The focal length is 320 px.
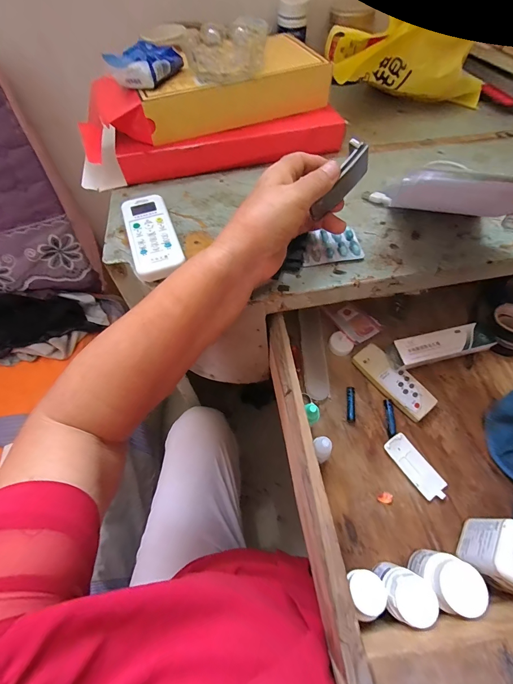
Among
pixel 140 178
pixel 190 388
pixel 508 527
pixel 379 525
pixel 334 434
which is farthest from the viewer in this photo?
pixel 190 388

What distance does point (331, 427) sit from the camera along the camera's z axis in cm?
37.3

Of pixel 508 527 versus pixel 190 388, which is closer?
pixel 508 527

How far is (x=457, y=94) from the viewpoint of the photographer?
485 millimetres

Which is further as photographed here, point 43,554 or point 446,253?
point 446,253

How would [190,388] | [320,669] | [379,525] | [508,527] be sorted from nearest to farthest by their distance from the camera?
[320,669], [508,527], [379,525], [190,388]

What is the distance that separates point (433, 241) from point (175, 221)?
29.1cm

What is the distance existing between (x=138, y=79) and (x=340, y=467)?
49.6 cm

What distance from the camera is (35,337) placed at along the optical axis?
2.432 ft

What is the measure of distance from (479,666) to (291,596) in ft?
0.63

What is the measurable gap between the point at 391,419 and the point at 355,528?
0.12 m

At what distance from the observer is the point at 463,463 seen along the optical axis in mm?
350

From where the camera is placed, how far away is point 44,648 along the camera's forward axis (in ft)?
0.55

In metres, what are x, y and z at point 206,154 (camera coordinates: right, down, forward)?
(-0.065, -0.242, 0.408)

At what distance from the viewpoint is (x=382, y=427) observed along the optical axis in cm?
37.0

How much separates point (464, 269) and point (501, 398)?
0.17m

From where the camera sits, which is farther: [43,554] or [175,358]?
[175,358]

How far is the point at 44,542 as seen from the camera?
202mm

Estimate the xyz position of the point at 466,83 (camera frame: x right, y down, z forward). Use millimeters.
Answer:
(315, -386, 473)

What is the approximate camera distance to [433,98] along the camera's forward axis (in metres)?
0.49

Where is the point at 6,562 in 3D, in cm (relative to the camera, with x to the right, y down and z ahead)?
(-14.9, 13.1, 18.8)

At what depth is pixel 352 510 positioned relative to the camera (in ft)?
1.09

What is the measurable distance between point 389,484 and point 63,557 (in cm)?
30.2
